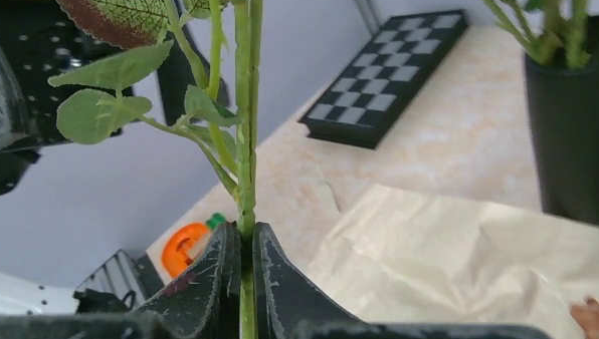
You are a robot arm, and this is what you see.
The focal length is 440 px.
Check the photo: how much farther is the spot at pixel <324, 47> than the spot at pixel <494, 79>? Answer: Around 271 millimeters.
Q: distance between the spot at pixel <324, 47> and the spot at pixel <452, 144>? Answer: Around 430 millimeters.
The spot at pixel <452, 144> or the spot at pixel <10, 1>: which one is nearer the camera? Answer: The spot at pixel <10, 1>.
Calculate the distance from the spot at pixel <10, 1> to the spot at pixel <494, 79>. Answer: Around 639 millimeters.
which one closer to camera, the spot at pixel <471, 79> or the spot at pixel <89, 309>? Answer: The spot at pixel <89, 309>.
